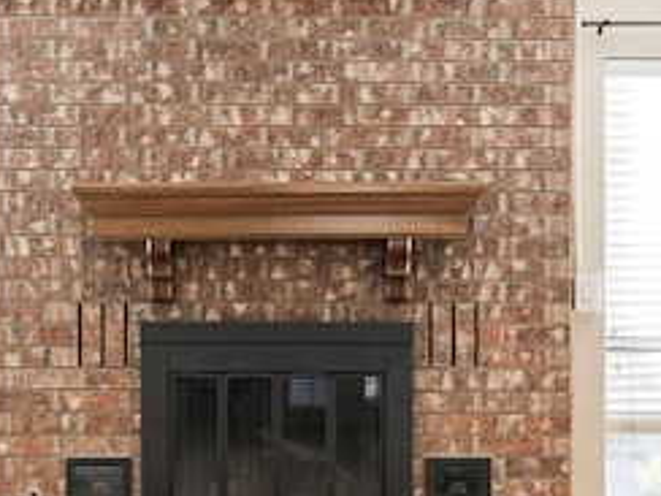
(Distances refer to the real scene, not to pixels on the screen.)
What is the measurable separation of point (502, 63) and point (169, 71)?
127cm

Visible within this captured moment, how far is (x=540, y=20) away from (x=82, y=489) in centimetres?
250

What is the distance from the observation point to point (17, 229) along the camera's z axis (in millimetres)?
5182

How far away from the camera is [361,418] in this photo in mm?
5169

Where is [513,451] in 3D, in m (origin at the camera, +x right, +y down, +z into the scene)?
(0.70, 0.78, 5.22)

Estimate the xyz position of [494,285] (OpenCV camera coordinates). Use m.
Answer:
(0.63, 0.15, 5.28)

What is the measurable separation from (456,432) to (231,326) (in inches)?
37.4

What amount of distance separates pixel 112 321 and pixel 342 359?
0.89 metres

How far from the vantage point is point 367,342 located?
5.17m

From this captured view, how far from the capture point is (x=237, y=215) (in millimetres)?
4948

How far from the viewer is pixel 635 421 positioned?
5.36 metres

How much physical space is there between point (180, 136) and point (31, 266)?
755mm

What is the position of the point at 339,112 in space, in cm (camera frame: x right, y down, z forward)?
(3, -51, 526)

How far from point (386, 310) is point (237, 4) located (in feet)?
4.25

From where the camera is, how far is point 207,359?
514 cm

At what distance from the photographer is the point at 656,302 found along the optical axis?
17.8 feet

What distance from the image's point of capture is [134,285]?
5.21 m

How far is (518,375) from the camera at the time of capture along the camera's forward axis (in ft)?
17.2
